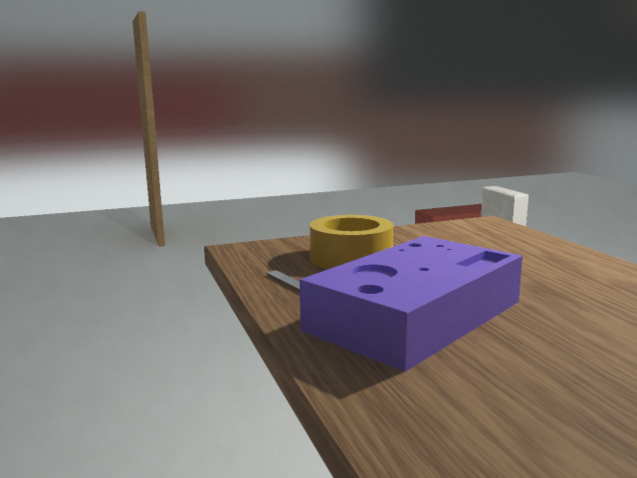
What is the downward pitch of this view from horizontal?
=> 15 degrees.
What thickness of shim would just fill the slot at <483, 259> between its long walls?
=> 29 millimeters.
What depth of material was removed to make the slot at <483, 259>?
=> 9 millimeters.
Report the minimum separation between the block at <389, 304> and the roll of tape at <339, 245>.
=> 60 millimeters.
